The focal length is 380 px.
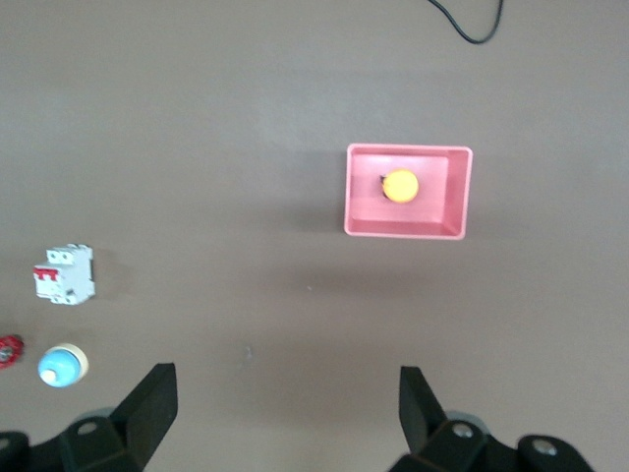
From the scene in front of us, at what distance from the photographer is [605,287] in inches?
20.77

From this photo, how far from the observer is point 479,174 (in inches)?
20.11

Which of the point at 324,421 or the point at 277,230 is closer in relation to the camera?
the point at 277,230

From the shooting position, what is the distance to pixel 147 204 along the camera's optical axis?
54.6 centimetres

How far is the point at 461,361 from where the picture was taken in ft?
1.841

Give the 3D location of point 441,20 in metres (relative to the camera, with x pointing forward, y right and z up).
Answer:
(0.478, 0.158, 0.275)

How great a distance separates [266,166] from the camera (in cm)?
52.6

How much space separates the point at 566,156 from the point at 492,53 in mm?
167

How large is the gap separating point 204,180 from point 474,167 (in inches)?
14.58

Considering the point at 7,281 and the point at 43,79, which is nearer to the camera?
the point at 43,79

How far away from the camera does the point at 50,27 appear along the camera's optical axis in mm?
510

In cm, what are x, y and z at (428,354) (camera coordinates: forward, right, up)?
(56.2, 16.6, -17.3)

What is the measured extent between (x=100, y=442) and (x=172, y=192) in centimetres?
48.3

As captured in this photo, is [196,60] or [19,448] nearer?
[19,448]

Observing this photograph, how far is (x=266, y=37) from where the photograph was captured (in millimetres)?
495

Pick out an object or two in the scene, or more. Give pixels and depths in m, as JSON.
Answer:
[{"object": "box", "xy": [457, 192], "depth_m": 0.474}]

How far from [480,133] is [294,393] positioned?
46.4 cm

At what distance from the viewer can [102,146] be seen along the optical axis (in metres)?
0.535
